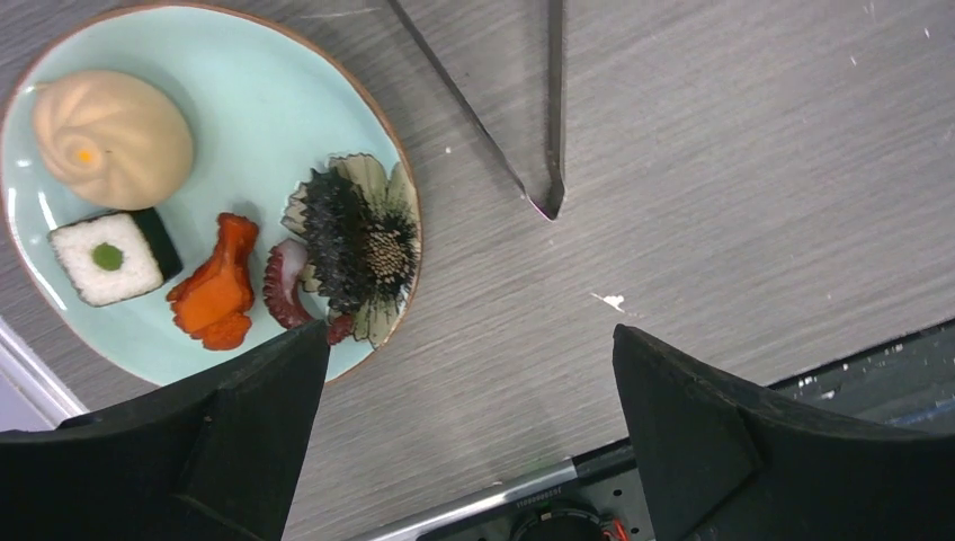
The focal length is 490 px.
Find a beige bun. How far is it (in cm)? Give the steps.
Pixel: (114, 138)
Opposite edges: (113, 72), (113, 207)
Size in the image = 207 - 72 = 135 px
Actual size ≈ 5.7 cm
Depth = focal length · actual size / size in the image = 490 · 5.7 / 135 = 20.7 cm
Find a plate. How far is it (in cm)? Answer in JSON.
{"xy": [276, 107], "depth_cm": 22.7}
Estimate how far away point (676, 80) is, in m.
0.24
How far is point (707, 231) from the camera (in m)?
0.27
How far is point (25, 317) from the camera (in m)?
0.27
